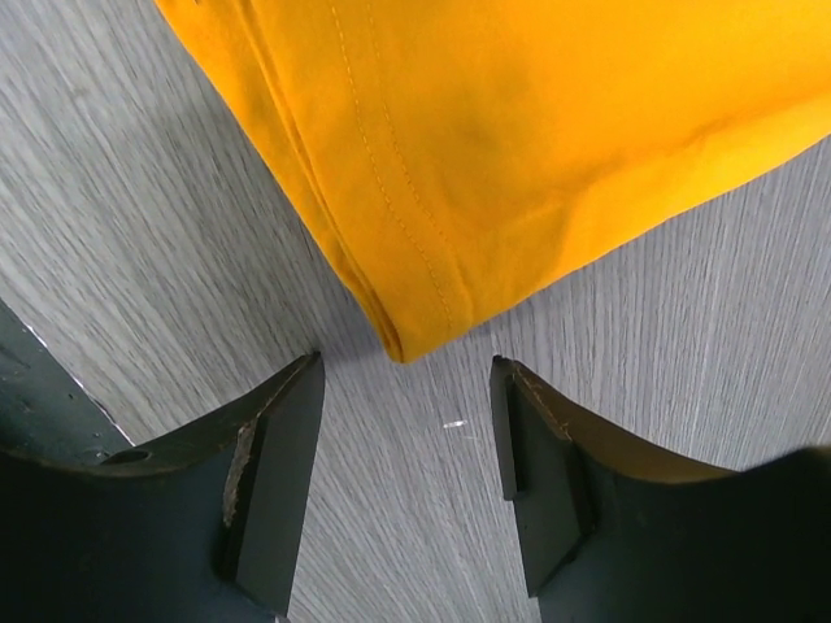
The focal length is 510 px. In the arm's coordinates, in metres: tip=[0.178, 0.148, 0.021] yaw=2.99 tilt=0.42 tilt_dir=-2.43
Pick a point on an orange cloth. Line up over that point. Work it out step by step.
Orange cloth: at (462, 148)
Where the gripper would land: (399, 351)
Error right in the picture ≈ 0.014 m
Error up in the picture ≈ 0.064 m
Picture right, in the arm's axes = (cos(yaw), sin(yaw)) = (cos(2.99), sin(2.99)) = (-0.989, 0.151)
Picture up, in the arm's axes = (-sin(yaw), cos(yaw)) = (-0.151, -0.989)
Move = error right × picture right + error up × picture up = 0.014 × (-0.989, 0.151) + 0.064 × (-0.151, -0.989) = (-0.024, -0.061) m
Goal = tip + move = (0.178, 0.148) + (-0.024, -0.061) = (0.154, 0.087) m
Distance to move = √((-0.024)² + (-0.061)²) = 0.066 m
Lined up before the move (within 0.02 m)? 0.066 ≥ 0.02, so no
